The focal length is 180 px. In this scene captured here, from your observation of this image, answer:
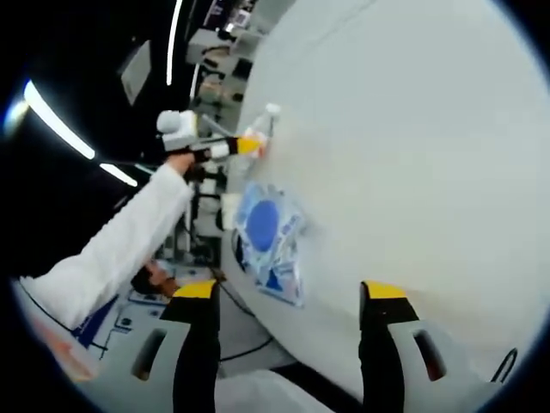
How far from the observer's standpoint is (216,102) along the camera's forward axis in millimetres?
3475

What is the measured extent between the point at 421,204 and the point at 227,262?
1.911ft

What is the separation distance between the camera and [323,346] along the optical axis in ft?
0.538

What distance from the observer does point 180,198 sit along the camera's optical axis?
28.6 centimetres

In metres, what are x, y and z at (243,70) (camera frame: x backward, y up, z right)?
(-2.654, 2.405, -0.753)

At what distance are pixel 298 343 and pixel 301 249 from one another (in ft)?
0.478

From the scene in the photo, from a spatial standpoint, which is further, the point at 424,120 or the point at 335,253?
the point at 335,253

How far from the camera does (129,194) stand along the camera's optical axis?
2.795 meters

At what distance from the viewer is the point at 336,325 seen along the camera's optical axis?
158mm

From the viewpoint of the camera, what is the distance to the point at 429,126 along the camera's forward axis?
103 mm

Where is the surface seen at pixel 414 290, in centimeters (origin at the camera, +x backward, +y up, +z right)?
(-10.0, -6.9, 10.0)

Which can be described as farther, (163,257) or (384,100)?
(163,257)

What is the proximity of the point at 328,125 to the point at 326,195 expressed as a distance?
0.093 metres

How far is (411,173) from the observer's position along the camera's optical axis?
0.119m

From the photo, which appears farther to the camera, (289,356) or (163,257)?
(163,257)

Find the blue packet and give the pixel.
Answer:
[269, 240]

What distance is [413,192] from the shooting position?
11.6 cm

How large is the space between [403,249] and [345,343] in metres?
0.118
